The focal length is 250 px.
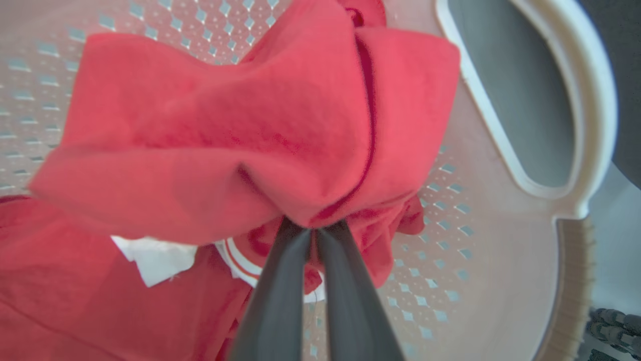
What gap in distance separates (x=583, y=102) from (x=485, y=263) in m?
0.086

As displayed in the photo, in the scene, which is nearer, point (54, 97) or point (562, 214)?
point (562, 214)

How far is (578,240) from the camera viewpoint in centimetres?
9.0

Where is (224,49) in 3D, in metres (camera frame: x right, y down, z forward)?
(-0.064, -0.082, 0.162)

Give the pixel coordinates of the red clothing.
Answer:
(250, 125)

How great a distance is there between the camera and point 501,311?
11.0cm

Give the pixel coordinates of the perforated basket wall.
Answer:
(491, 241)

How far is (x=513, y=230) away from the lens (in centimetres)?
11.2

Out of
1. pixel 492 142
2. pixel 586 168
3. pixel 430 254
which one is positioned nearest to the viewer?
pixel 586 168

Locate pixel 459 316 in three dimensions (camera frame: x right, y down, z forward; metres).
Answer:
(0.072, 0.074, 0.122)

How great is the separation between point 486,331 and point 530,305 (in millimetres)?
23

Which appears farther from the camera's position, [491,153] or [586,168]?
[491,153]

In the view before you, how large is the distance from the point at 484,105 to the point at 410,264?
10.8 cm

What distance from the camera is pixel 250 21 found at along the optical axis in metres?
0.143

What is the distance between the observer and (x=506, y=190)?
0.110 m

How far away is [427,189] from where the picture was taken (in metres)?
0.153

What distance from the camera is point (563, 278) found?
94 millimetres

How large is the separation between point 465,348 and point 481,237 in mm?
54

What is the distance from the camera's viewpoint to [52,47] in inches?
3.97
